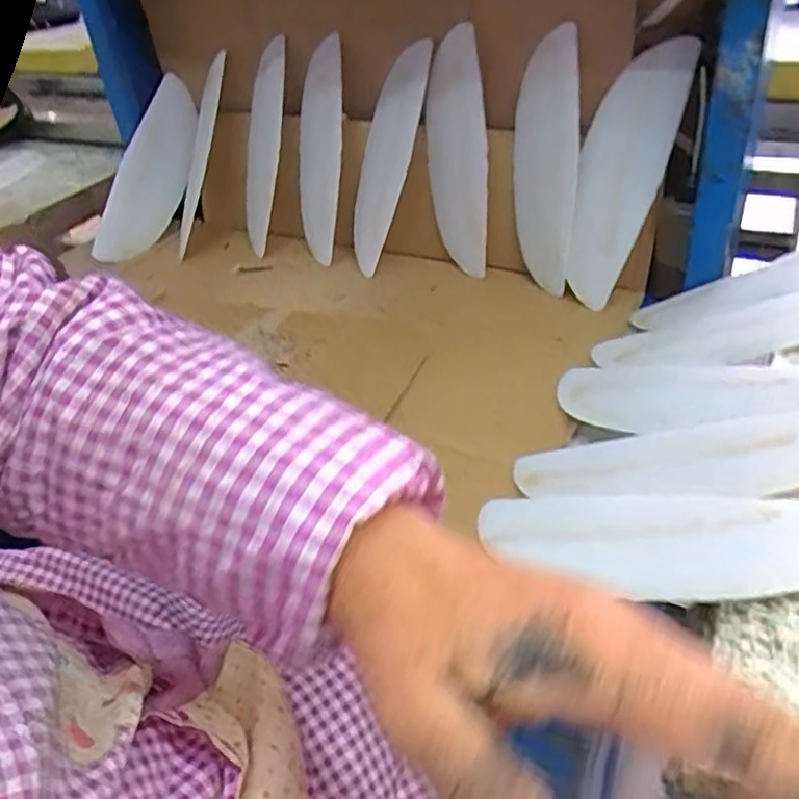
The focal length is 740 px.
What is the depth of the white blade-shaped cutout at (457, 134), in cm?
72.1
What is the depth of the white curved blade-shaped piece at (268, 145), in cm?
81.2
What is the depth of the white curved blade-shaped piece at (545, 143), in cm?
73.6
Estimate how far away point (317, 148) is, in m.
0.77
